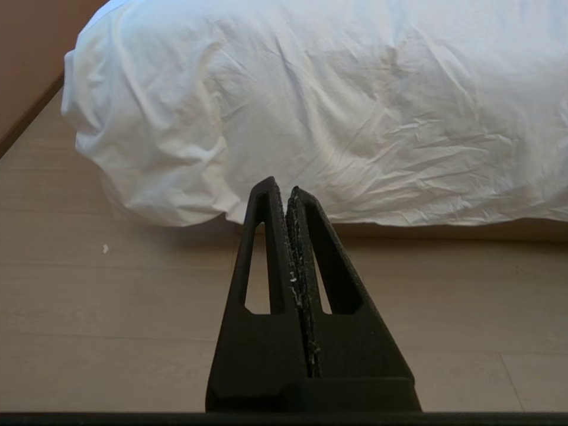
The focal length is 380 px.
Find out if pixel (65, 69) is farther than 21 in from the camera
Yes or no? yes
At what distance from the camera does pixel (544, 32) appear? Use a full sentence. The depth of pixel (544, 32) is 26.8 in.
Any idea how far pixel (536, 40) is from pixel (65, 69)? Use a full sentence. distance from pixel (536, 40) to pixel (65, 69) is roughly 33.8 in
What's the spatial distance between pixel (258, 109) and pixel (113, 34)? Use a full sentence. Pixel (113, 34) lies at a distance from pixel (258, 109) of about 12.1 in.
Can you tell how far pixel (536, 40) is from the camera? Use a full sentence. In camera coordinates, pixel (536, 40) has a depth of 26.6 in.
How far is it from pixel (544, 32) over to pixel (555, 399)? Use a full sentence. The straight-line distance between pixel (544, 32) and pixel (555, 399) is 27.8 in.
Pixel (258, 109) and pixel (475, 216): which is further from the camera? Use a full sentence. Between pixel (258, 109) and pixel (475, 216), the one lying at greater depth is pixel (475, 216).
